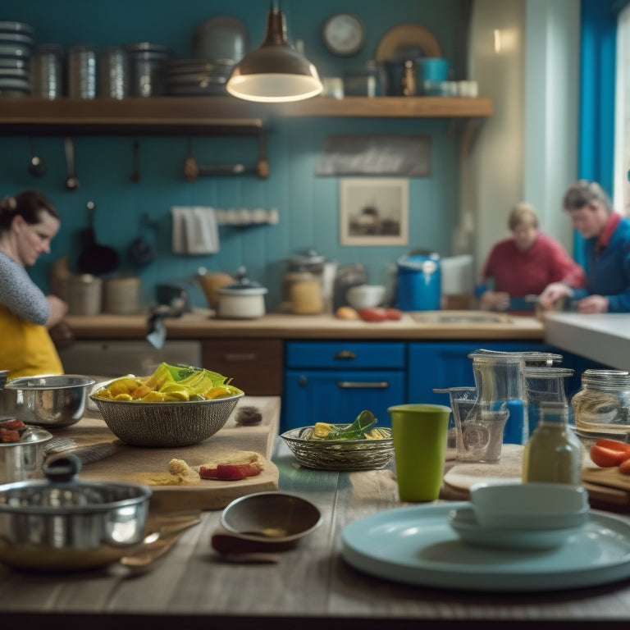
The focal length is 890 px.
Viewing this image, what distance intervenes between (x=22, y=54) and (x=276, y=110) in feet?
4.25

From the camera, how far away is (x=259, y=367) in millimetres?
3967

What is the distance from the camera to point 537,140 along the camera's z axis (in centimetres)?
438

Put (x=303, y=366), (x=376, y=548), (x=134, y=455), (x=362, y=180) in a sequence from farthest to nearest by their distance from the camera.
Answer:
(x=362, y=180) → (x=303, y=366) → (x=134, y=455) → (x=376, y=548)

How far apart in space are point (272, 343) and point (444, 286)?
3.81 ft

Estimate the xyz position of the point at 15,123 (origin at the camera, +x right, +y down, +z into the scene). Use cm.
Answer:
(-152, -97, 453)

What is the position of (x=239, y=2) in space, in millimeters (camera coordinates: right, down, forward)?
(-406, -1673, 4781)

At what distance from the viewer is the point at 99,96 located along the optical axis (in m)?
4.62

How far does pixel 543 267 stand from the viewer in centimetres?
439

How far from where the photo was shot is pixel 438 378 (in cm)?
395

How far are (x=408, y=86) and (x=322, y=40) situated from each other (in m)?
0.61

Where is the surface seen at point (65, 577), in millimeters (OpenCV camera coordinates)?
(-275, 289, 985)

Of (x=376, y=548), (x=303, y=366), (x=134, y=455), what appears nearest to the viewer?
(x=376, y=548)

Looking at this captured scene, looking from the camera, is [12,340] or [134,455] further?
[12,340]

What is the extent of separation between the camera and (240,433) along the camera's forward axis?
1.75 m

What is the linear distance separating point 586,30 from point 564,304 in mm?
1392

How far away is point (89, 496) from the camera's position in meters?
1.06

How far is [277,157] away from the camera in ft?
15.8

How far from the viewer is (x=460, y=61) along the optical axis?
477 centimetres

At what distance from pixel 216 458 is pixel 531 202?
3257 mm

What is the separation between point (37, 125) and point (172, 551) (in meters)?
3.97

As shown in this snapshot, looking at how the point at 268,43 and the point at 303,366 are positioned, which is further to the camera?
the point at 303,366
